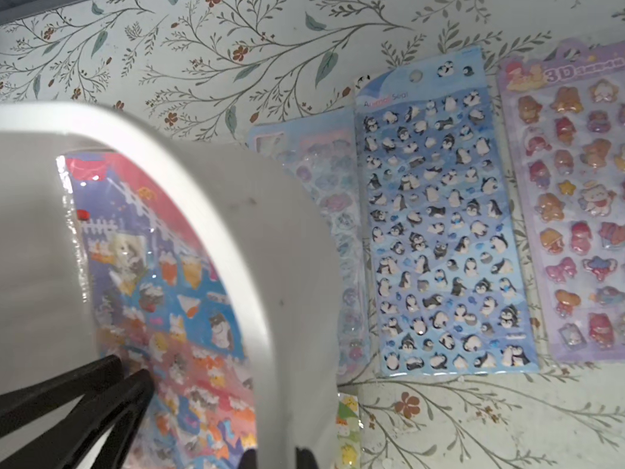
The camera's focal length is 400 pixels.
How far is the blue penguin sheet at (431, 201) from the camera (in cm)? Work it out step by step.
Real size ≈ 21.8 cm
Endpoints: (409, 65), (460, 373)
Size in the image = √((460 - 409)² + (373 - 65)²) = 312 px
Distance = focal length · real size / size in the image = 400 · 21.8 / 312 = 27.9 cm
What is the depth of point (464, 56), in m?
0.30
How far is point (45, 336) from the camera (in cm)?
16.7
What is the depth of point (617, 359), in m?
0.24
